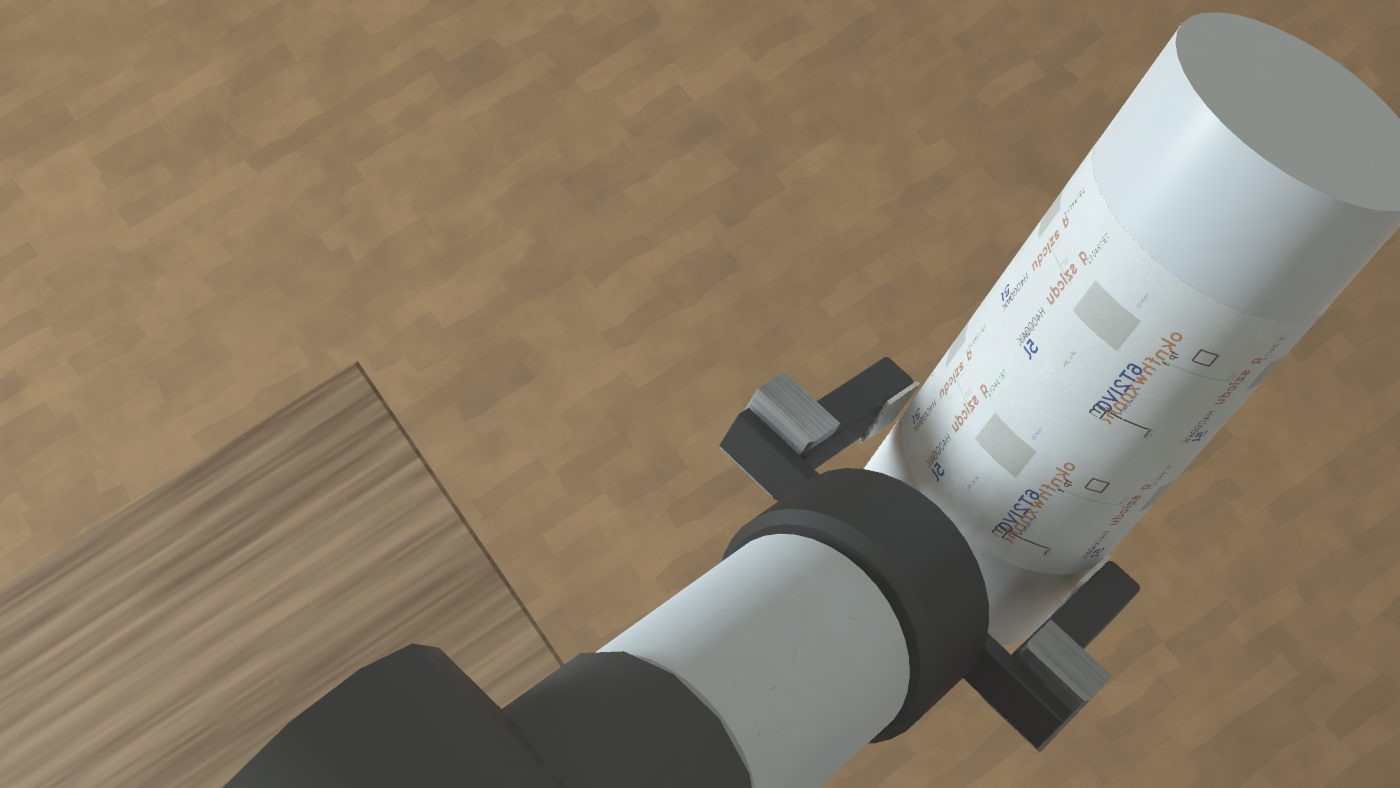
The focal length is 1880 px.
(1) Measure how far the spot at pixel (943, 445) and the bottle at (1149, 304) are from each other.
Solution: 8.5 cm
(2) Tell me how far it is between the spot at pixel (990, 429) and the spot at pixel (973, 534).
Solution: 3.5 cm
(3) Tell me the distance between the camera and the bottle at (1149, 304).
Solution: 48.9 cm
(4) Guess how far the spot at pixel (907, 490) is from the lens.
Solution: 50.4 cm
